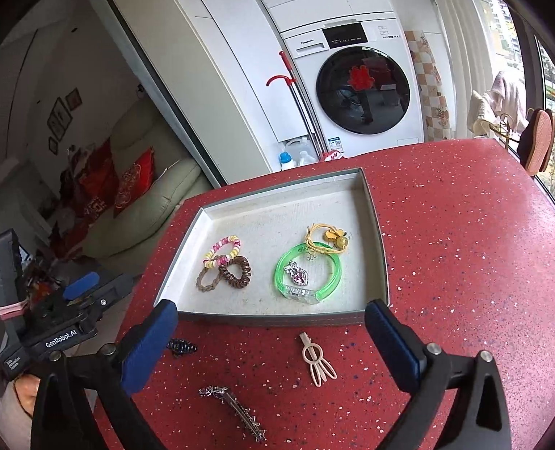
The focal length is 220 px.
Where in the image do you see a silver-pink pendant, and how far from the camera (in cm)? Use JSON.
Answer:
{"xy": [297, 275], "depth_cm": 24.2}

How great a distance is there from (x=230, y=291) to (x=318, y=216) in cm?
15.8

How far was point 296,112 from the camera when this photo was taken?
1123mm

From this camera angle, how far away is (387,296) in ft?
0.535

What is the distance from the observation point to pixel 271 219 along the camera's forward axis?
0.345m

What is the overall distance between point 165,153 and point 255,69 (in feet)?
2.507

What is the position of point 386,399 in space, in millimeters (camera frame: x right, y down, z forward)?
(94, 143, 126)

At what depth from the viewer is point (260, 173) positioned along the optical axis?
3.583 feet

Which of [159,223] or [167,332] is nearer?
[167,332]

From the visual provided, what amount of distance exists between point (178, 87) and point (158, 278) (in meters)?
0.857

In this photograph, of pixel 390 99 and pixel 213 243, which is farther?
pixel 390 99

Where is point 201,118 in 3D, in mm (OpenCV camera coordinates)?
(-343, -496, 894)

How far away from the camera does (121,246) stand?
3.440 feet

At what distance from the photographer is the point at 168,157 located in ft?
4.127

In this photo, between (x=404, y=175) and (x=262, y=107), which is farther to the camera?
(x=262, y=107)

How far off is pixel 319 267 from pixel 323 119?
105.2 cm

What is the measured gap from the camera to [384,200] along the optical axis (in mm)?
286

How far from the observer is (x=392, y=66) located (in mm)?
778
